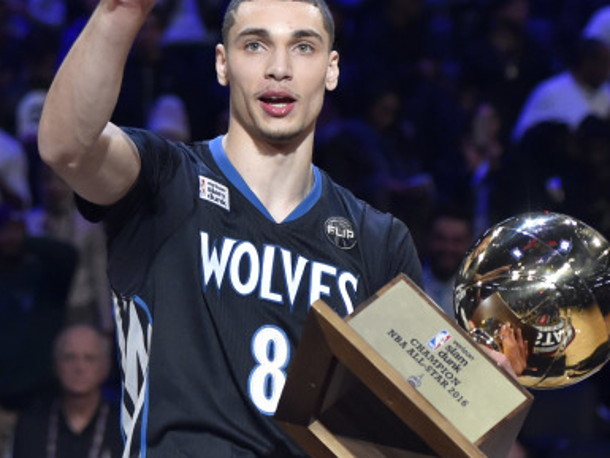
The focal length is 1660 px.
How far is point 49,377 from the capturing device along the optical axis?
24.3 ft

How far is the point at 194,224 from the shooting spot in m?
3.28

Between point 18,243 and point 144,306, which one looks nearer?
point 144,306

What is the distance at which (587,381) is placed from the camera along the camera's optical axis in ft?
23.6

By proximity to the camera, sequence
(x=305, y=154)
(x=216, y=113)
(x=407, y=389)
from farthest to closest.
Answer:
(x=216, y=113), (x=305, y=154), (x=407, y=389)

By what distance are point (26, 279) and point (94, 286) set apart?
1.25 ft

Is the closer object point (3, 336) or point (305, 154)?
point (305, 154)

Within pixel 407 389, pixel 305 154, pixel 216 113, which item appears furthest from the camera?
pixel 216 113

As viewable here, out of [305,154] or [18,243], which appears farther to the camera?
[18,243]

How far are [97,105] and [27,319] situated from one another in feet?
15.3

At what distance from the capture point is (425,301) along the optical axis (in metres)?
3.04

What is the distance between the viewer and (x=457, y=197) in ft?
26.8

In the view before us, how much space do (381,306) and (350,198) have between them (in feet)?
2.03

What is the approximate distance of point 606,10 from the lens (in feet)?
30.2

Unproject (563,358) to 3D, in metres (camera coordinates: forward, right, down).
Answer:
(3.44, 0.53, 0.27)

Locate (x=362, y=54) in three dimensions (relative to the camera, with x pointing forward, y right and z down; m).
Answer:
(9.34, 0.32, -0.98)

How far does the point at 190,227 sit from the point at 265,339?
27 centimetres

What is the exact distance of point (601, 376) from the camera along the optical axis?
7.66 m

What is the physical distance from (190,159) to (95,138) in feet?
1.46

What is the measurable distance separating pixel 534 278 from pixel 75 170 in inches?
40.6

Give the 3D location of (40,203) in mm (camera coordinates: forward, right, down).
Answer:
(8496, -1358, -130)

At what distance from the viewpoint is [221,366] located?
3.17 m

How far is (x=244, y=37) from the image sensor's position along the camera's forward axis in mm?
3351
